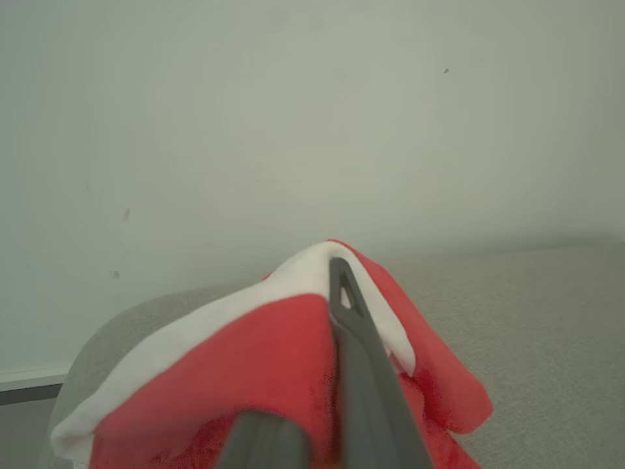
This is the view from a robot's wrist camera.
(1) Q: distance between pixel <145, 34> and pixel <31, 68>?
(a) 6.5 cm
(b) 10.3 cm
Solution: b
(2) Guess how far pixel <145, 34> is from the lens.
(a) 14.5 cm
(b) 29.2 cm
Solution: b
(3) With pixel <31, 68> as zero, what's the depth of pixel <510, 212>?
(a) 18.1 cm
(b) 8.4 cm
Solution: a
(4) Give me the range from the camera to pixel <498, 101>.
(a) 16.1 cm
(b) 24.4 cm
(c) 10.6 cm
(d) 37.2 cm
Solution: d
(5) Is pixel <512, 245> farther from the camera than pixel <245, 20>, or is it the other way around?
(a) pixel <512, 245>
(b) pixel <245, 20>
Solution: a
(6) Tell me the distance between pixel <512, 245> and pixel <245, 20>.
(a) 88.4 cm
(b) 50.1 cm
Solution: b
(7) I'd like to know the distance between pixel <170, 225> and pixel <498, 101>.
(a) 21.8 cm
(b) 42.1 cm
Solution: b
